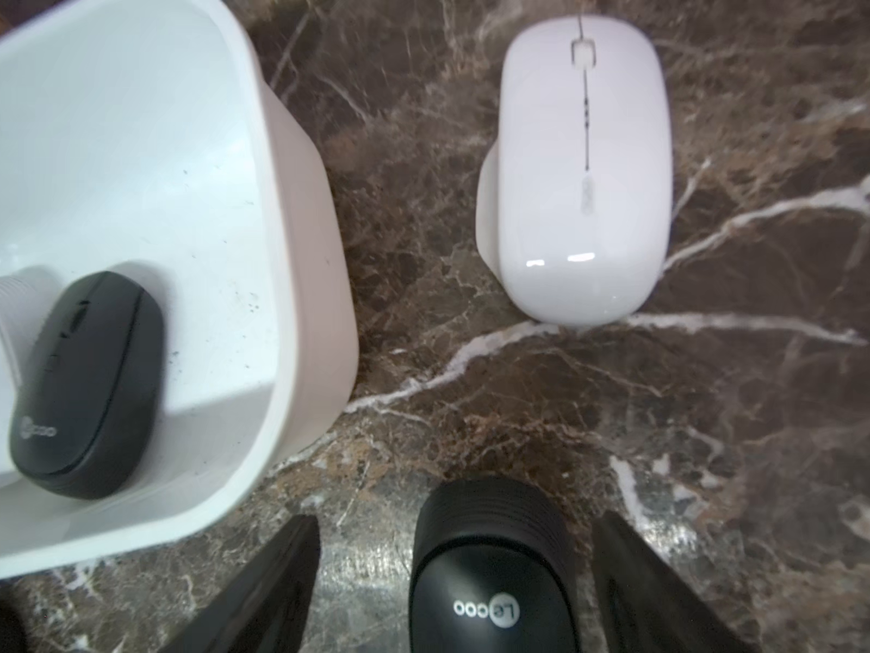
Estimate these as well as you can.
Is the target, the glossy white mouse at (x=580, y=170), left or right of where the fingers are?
right
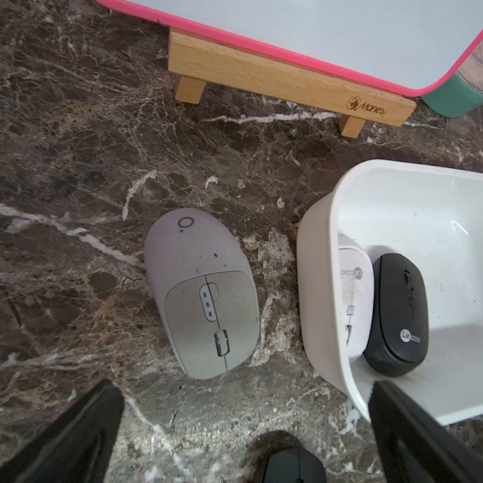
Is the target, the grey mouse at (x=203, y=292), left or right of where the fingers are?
left
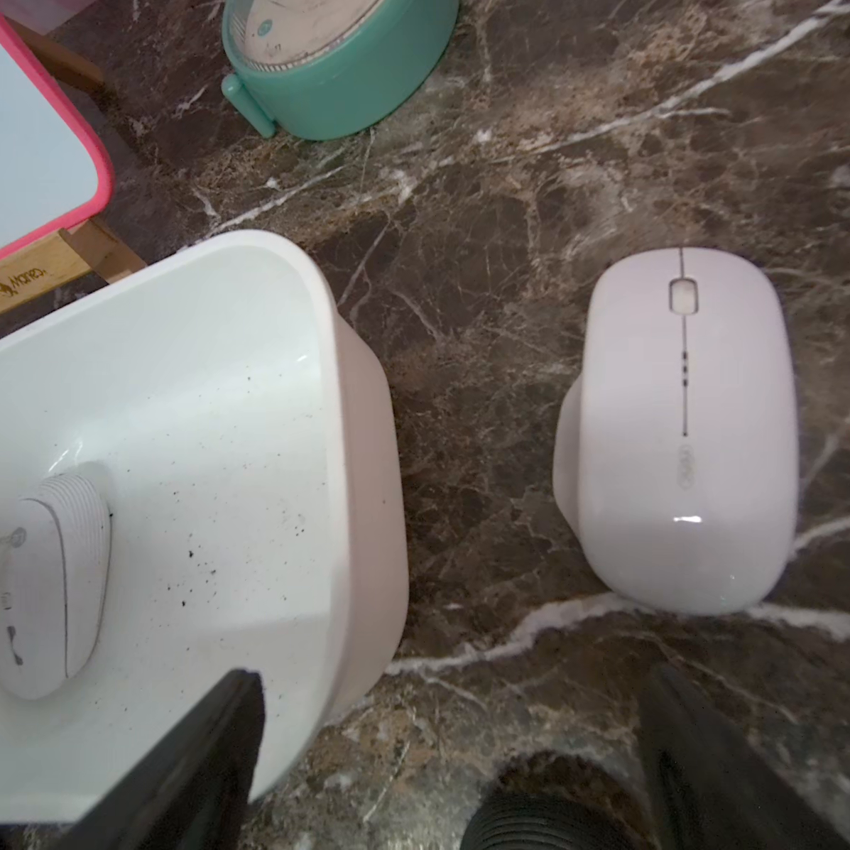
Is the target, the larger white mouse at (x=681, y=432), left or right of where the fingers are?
right
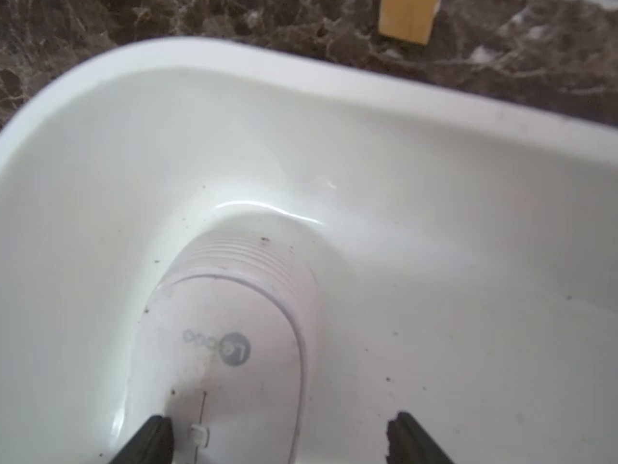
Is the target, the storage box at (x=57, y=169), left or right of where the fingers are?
left
